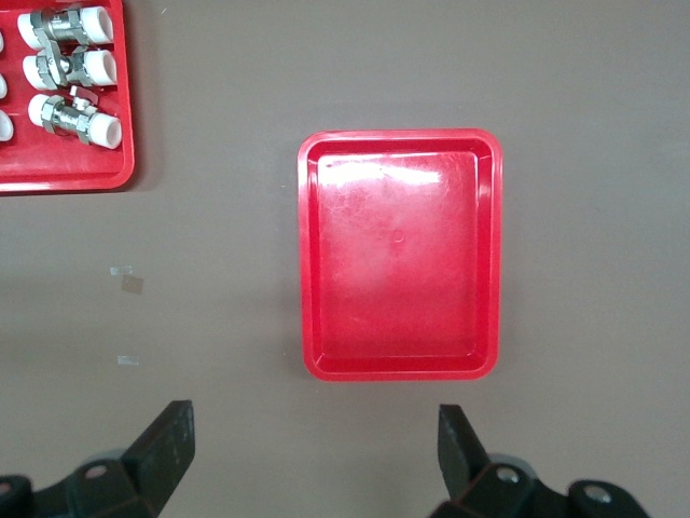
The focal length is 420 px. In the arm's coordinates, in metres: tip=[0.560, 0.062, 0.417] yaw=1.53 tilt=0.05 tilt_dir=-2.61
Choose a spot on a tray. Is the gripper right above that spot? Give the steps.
Tray: pixel (401, 204)
Spot straight below the gripper: (345, 281)
Gap right in the image ≈ 0.078 m
Gap up in the image ≈ 0.104 m
Image right, in the arm's axes = (cos(yaw), sin(yaw)) = (cos(1.53), sin(1.53)) = (0.041, 0.999)
Image up, in the arm's axes = (-sin(yaw), cos(yaw)) = (-0.999, 0.041)
Move = gap right · image right + gap up · image up = 0.078 · (0.041, 0.999) + 0.104 · (-0.999, 0.041) = (-0.101, 0.082) m
New position = tip + move = (0.560, 0.062) + (-0.101, 0.082) = (0.459, 0.144) m
Length of the move = √((-0.101)² + 0.082²) = 0.130 m
Lined up (within 0.02 m)? 0.130 ≥ 0.02, so no
